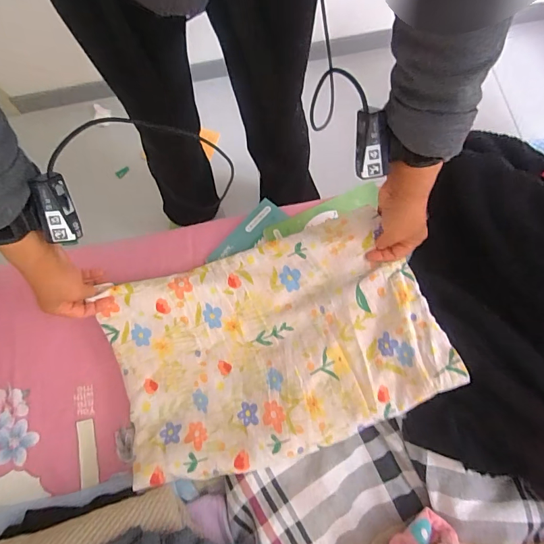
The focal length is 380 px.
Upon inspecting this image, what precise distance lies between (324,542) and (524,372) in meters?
0.301

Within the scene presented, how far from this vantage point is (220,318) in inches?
20.43

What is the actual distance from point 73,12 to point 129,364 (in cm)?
45.0

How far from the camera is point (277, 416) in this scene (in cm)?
45.9

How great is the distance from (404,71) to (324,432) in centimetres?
38.9

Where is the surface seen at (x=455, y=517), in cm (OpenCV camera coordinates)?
(21.4, 28.5, 44.2)

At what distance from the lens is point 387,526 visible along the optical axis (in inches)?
18.19

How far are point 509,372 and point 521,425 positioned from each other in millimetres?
57

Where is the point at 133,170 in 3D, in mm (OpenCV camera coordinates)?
(-408, -299, 1120)

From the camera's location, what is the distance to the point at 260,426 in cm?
45.9

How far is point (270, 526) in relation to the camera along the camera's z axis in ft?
1.420

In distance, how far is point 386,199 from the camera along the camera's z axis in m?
0.450

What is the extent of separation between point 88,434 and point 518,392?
0.541 m

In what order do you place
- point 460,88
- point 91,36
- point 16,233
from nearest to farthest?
1. point 460,88
2. point 16,233
3. point 91,36

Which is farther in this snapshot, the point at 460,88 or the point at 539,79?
the point at 539,79

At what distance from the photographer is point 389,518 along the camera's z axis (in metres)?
0.464

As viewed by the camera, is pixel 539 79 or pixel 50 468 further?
pixel 539 79

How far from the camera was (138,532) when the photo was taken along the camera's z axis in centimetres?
39.3

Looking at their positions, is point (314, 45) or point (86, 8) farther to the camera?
point (314, 45)

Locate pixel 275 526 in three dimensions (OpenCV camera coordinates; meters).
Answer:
(0.004, 0.290, 0.432)

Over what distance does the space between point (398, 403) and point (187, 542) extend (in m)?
0.271

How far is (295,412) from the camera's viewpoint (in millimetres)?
458

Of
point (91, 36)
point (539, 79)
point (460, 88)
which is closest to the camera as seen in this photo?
point (460, 88)
